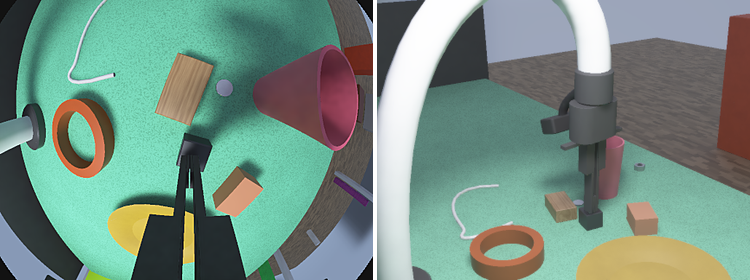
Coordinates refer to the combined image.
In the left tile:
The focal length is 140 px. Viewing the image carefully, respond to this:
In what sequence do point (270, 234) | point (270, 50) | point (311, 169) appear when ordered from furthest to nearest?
1. point (270, 234)
2. point (311, 169)
3. point (270, 50)

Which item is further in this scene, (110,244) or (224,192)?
(110,244)

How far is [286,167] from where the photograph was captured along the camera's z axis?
0.163 metres

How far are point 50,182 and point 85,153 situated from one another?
0.569 feet

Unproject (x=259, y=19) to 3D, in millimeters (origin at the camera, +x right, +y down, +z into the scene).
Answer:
(94, -154, 109)

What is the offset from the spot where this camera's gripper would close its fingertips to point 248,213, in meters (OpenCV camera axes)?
(0.097, 0.098, 0.058)

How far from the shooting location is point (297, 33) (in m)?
0.108

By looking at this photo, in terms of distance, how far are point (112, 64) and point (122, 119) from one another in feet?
0.228

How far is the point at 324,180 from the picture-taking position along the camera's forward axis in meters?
1.075

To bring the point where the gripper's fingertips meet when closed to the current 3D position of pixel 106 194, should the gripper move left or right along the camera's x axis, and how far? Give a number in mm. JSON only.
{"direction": "left", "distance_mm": 129}

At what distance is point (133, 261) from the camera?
246mm

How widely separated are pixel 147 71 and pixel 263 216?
28.1 centimetres

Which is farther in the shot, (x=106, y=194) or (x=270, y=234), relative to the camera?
(x=270, y=234)

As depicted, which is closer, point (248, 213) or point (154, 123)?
point (154, 123)

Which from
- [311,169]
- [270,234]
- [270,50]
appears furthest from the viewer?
[270,234]

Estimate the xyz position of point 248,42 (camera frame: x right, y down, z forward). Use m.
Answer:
(0.072, -0.114, 0.121)

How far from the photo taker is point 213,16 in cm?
11.2

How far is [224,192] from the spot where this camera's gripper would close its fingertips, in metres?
0.064

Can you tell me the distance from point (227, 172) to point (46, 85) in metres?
0.318

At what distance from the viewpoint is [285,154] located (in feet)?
0.516

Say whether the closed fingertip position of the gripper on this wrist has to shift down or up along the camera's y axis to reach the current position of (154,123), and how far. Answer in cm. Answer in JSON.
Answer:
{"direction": "up", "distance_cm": 4.0}

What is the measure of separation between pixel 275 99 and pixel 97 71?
0.193 metres

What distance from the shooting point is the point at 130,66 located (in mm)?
131

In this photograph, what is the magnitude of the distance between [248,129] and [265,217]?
0.173m

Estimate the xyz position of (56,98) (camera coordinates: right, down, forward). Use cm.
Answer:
(-20.1, -6.4, 13.8)

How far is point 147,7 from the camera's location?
10.8 cm

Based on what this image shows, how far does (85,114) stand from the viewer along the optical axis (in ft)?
0.400
